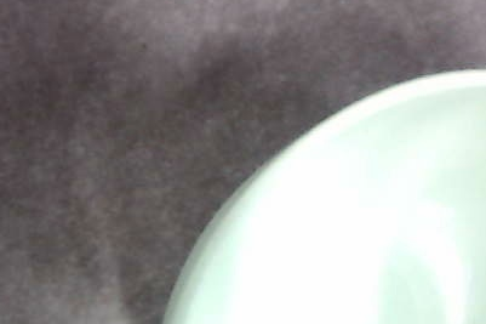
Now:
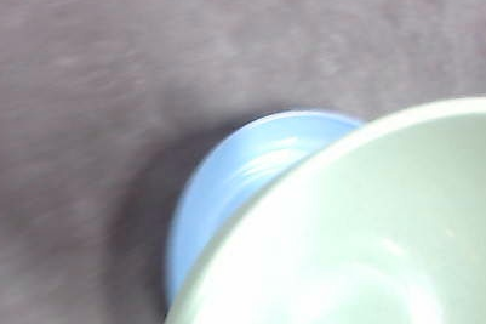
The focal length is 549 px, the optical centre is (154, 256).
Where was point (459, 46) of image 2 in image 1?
out of view
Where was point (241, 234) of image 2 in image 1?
moved
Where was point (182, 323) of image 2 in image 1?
moved
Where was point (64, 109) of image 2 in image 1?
out of view
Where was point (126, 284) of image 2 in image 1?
out of view
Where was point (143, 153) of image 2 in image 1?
out of view
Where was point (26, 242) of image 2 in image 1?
out of view
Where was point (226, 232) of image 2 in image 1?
moved
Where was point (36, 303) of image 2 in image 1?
out of view
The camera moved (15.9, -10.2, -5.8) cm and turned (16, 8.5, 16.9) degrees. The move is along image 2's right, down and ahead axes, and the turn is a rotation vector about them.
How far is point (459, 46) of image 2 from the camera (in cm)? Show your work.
In image 1: out of view, so can't triangulate
Depth by eye ≈ 41.8 cm
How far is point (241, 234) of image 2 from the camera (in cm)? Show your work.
In image 1: it moved, so can't triangulate
Depth by eye ≈ 9.8 cm
